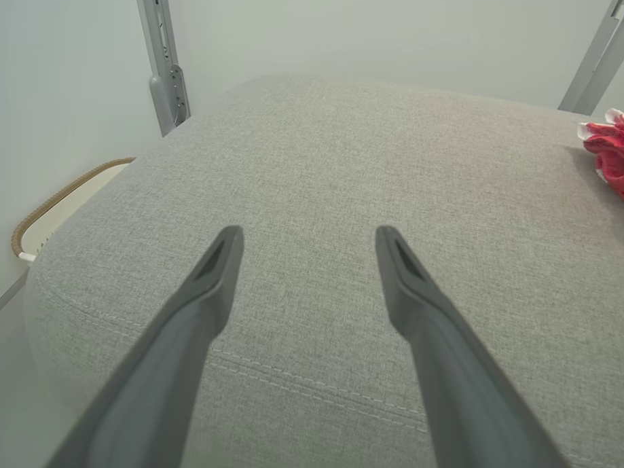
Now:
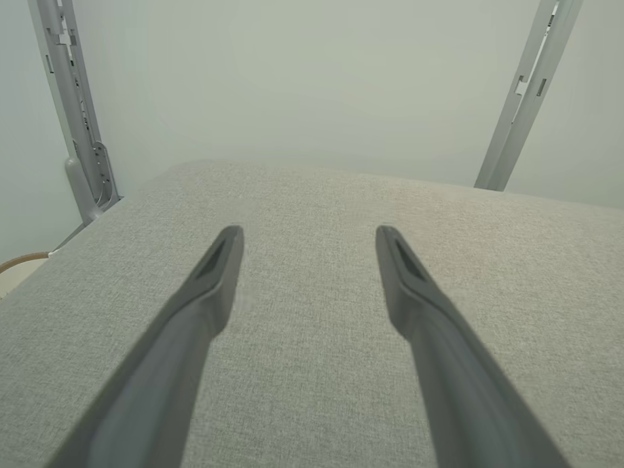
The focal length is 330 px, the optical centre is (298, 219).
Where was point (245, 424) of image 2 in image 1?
[346, 248]
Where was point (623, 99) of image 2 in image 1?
out of view
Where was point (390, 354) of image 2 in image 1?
[471, 215]
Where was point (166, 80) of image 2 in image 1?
out of view
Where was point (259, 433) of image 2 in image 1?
[357, 254]
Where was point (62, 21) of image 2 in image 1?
out of view
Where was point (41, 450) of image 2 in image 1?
[185, 250]
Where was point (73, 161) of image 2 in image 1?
[156, 79]
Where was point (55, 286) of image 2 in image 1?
[174, 153]
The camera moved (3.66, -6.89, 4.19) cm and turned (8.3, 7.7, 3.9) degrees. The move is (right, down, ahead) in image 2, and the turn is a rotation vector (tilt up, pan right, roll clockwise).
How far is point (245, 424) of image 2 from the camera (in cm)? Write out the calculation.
Same point in image 1: (346, 248)
Lens distortion: small
Corrected for the turn = (346, 248) rotated by (-8.3, -7.7, -3.9) degrees = (305, 295)
Shift in y = 295 - 424 = -129 px
Pixels from centre = 295 - 219 = 76 px
Depth = (focal length × move down - pixels from centre × move ahead) / shift = (330 × (-6.89) - 76 × 4.19) / (-129) = (-2273.7 - 318.44) / (-129) = -2592.14 / (-129) = 20.1 cm
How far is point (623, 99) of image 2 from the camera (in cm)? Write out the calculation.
Same point in image 1: out of view, so can't triangulate
Estimated depth ≈ 64.1 cm
